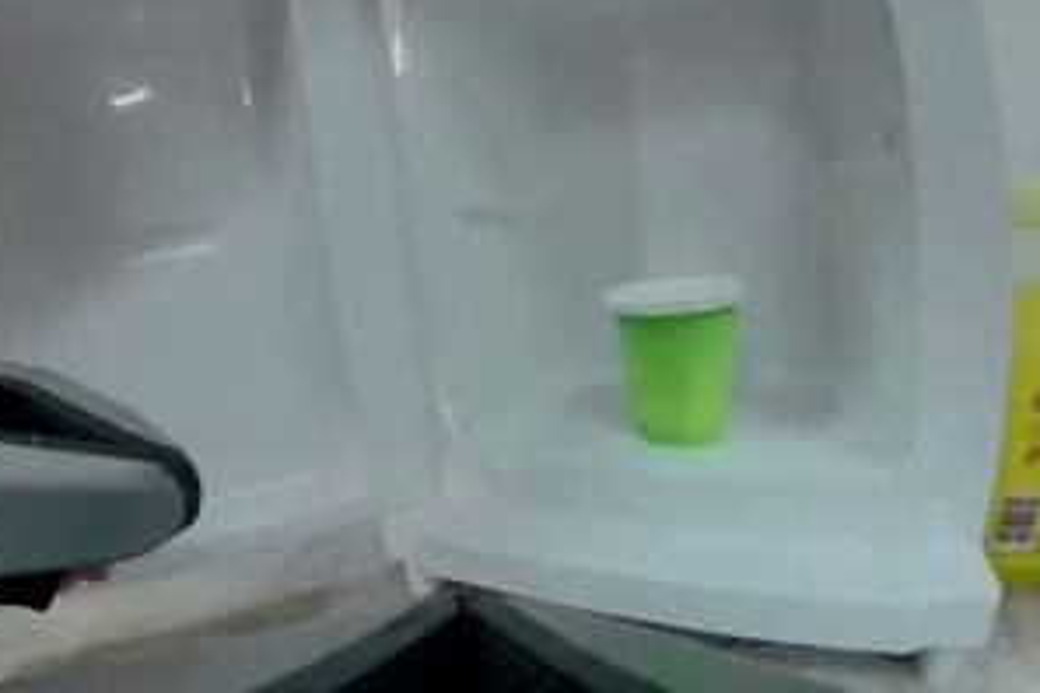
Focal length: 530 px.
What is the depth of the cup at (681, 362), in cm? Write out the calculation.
Real span ≈ 5.6 cm
Endpoints: (625, 362), (737, 362)
Span in pixels = 737 − 625 = 112 px
Distance = focal length × real span / span in pixels = 530 × 5.6 / 112 = 26.5 cm
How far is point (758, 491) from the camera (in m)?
0.212
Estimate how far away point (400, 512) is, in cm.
29.1
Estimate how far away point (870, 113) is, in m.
0.251
